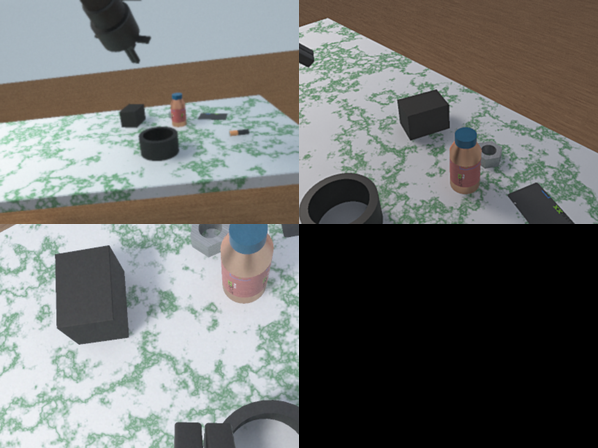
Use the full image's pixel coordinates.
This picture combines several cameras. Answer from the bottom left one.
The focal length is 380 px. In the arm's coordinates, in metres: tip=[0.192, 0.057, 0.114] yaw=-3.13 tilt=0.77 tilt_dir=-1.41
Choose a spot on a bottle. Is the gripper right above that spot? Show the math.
Bottle: at (246, 257)
Going straight down, the gripper lands at: (218, 446)
Offset right in the picture ≈ 0.025 m
Offset up in the picture ≈ 0.149 m
Picture right, in the arm's axes = (cos(yaw), sin(yaw)) = (cos(-3.13), sin(-3.13)) = (-1.000, -0.012)
Picture up, in the arm's axes = (-sin(yaw), cos(yaw)) = (0.012, -1.000)
Move = offset right * picture right + offset up * picture up = 0.025 * (-1.000, -0.012) + 0.149 * (0.012, -1.000) = (-0.023, -0.149) m
Goal = tip + move = (0.192, 0.057) + (-0.023, -0.149) = (0.169, -0.092) m
Distance to move = sqrt((-0.023)^2 + (-0.149)^2) = 0.151 m
Lined up (within 0.02 m)? 0.151 >= 0.02, so no
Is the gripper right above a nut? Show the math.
Nut: at (206, 224)
Going straight down, the gripper lands at: (218, 446)
Offset right in the picture ≈ -0.012 m
Offset up in the picture ≈ 0.229 m
Picture right, in the arm's axes = (cos(yaw), sin(yaw)) = (cos(-3.13), sin(-3.13)) = (-1.000, -0.012)
Picture up, in the arm's axes = (-sin(yaw), cos(yaw)) = (0.012, -1.000)
Move = offset right * picture right + offset up * picture up = -0.012 * (-1.000, -0.012) + 0.229 * (0.012, -1.000) = (0.015, -0.229) m
Goal = tip + move = (0.192, 0.057) + (0.015, -0.229) = (0.207, -0.172) m
Distance to move = sqrt(0.015^2 + (-0.229)^2) = 0.229 m
Lined up (within 0.02 m)? 0.229 >= 0.02, so no
